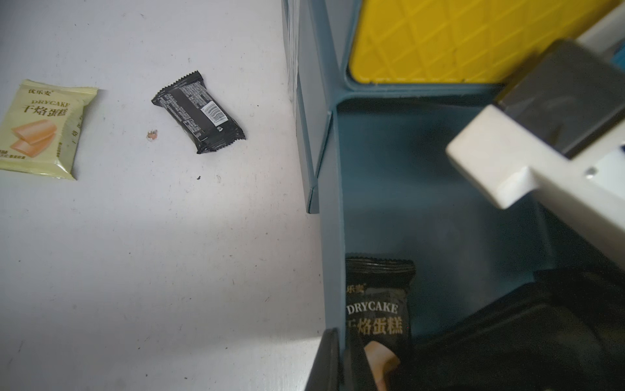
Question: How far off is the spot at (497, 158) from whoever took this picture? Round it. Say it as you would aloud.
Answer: seven centimetres

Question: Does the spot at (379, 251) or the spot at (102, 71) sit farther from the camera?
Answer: the spot at (102, 71)

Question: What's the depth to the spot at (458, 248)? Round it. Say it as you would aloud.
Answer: eighteen centimetres

